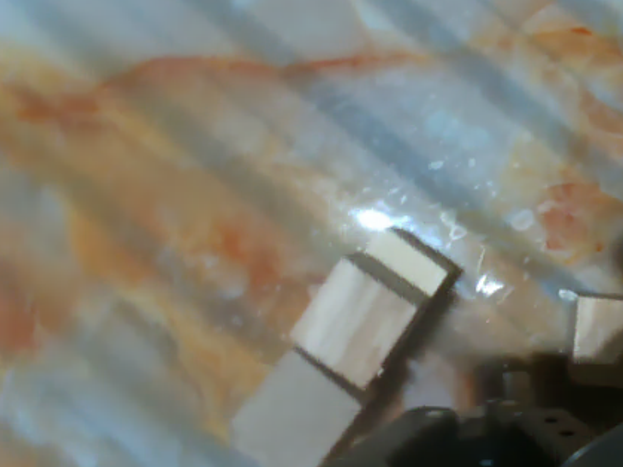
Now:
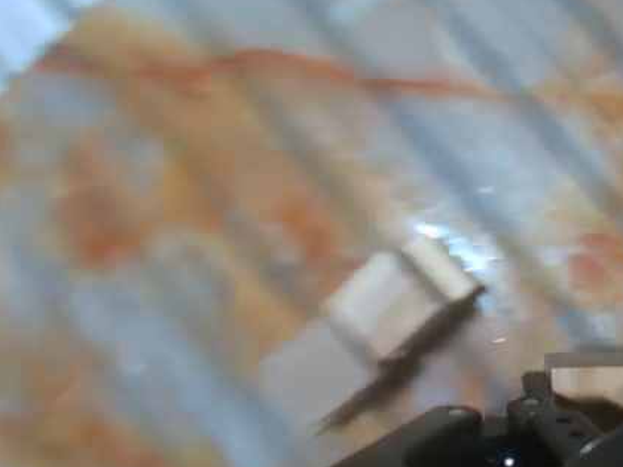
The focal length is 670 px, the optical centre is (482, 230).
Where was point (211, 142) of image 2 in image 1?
[116, 178]
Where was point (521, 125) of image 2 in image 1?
[459, 85]
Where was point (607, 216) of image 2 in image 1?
[573, 163]
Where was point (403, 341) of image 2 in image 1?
[387, 355]
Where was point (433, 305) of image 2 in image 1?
[412, 307]
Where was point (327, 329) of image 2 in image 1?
[302, 361]
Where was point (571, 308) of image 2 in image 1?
[557, 269]
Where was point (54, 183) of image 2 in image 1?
out of view
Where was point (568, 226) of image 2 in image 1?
[535, 183]
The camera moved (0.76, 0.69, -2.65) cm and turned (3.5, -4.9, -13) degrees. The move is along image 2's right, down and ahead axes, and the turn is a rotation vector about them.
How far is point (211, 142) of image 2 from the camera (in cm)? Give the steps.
Match in image 1: (116, 178)
Lens distortion: small
Without the rotation = (116, 178) rotated by (-3.5, 4.9, 13) degrees = (204, 149)
Parallax in x = 204 − 211 = -7 px, too small to triangulate
Estimated depth ≈ 31.0 cm
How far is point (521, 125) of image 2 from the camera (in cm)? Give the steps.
Match in image 1: (459, 85)
Lens distortion: small
Without the rotation = (459, 85) rotated by (-3.5, 4.9, 13) degrees = (544, 132)
Parallax in x = 544 − 521 = 23 px
Pixels from centre = 544 − 482 = 62 px
Depth = (focal length × move right − pixels from centre × move ahead) / parallax = (670 × 0.76 − 62 × (-2.65)) / 23 = (509.2 − (-164.3)) / 23 = 673.5 / 23 = 29.3 cm
